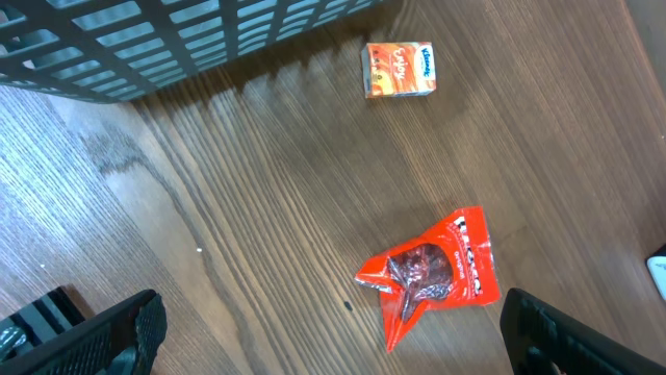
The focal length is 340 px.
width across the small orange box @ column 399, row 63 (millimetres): 52
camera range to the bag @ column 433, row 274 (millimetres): 340
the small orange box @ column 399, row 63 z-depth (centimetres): 34.6
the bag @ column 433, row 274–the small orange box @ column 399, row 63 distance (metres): 0.218
